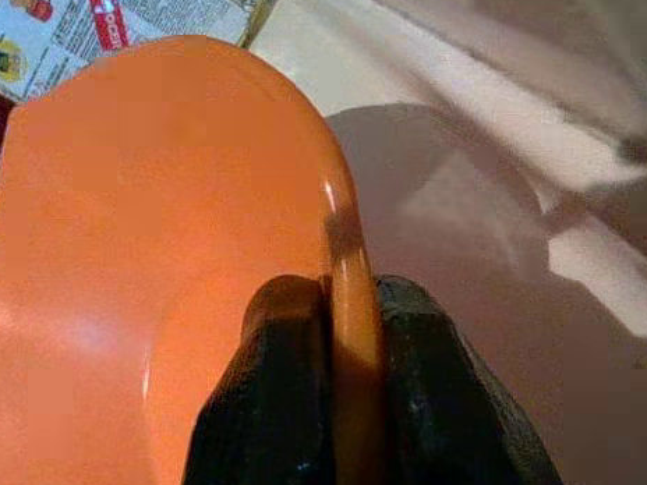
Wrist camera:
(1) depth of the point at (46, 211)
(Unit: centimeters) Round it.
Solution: 21 cm or so.
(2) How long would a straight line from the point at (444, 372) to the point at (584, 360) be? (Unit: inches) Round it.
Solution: Around 2 in, point to point.
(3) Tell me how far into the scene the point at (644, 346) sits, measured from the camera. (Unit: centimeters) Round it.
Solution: Around 10 cm.
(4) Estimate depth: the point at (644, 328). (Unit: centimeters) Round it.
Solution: About 10 cm.
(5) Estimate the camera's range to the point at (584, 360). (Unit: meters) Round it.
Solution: 0.11 m or so.
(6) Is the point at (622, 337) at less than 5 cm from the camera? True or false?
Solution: false
